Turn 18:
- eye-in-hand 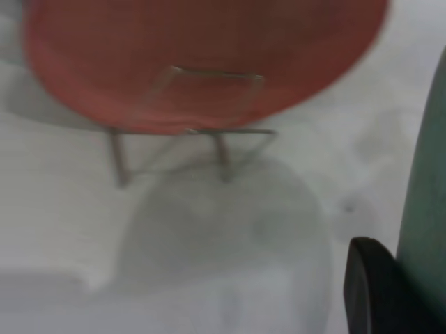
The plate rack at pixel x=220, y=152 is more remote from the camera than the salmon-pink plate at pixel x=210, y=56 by 8 centimetres.
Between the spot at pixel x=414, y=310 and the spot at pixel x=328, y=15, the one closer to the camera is the spot at pixel x=414, y=310.
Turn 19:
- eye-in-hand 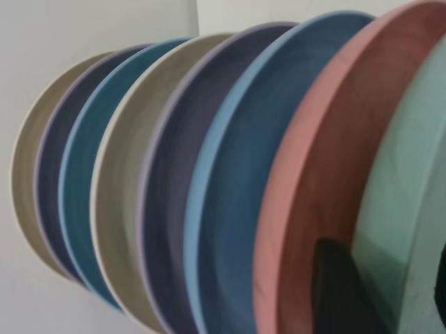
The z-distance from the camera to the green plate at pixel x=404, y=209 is 9 centimetres.
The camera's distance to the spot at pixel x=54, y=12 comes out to 35 centimetres.
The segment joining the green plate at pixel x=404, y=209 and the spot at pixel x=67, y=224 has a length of 18 centimetres.
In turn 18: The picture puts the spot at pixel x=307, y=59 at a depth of 29 centimetres.
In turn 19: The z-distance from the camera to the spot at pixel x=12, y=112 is 33 centimetres.
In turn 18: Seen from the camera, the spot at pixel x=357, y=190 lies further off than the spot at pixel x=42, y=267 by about 13 centimetres.
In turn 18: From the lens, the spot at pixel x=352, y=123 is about 42 centimetres away.
